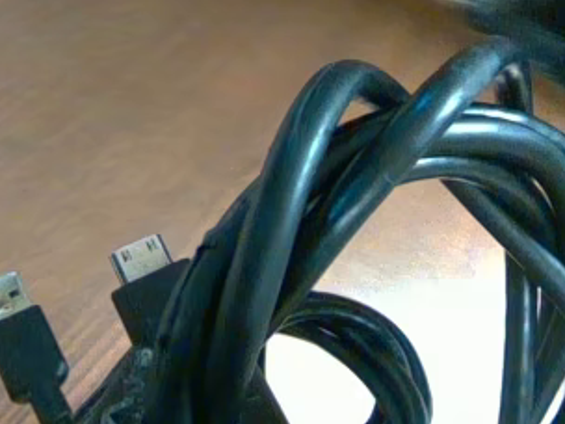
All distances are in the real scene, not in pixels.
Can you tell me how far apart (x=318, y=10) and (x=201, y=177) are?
1.008 ft

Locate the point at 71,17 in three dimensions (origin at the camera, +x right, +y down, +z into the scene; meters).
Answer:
(-0.194, -0.179, 0.525)

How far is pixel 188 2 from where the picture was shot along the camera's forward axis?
1.980 ft

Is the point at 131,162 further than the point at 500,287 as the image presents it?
No

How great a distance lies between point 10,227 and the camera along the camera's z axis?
398mm

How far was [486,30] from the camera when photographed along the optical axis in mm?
190

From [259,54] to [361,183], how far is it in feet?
1.817

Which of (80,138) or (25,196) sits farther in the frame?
(80,138)

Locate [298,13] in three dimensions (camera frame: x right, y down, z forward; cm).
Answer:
(1.7, -22.3, 67.2)

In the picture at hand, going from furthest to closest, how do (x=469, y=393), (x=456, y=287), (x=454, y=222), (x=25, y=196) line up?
(x=454, y=222), (x=456, y=287), (x=469, y=393), (x=25, y=196)

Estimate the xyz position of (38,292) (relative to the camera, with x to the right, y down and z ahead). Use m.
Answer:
(-0.161, 0.054, 0.385)

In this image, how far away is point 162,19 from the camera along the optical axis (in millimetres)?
575

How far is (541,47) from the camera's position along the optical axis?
19.4 centimetres

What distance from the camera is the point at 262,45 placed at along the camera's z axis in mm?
619

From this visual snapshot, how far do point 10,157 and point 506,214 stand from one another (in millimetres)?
400

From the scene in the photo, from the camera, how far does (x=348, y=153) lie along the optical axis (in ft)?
0.262

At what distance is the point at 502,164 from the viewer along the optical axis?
4.01 inches

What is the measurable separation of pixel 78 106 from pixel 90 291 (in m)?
0.162

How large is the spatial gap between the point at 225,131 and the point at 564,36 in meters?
0.365

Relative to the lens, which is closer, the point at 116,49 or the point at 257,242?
the point at 257,242

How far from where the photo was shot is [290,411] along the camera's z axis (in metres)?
0.426

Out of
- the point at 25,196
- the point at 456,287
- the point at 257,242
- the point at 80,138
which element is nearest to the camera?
the point at 257,242

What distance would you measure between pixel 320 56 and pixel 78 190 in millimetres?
322
